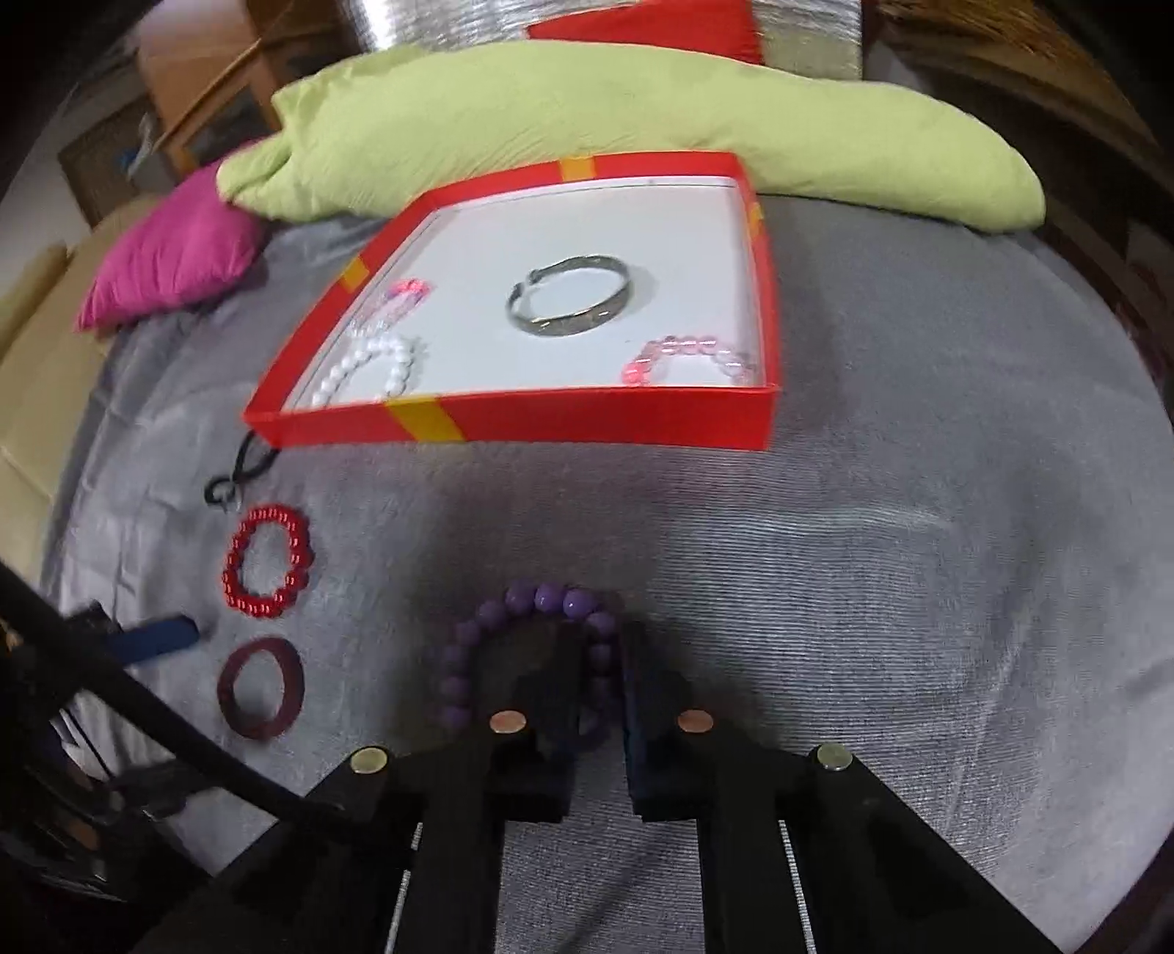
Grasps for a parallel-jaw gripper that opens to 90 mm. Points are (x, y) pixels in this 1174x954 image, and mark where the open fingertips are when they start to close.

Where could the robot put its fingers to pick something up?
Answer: [[487, 321], [655, 277]]

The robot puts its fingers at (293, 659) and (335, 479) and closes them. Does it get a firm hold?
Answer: No

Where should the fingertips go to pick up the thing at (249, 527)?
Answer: [[216, 603], [328, 512]]

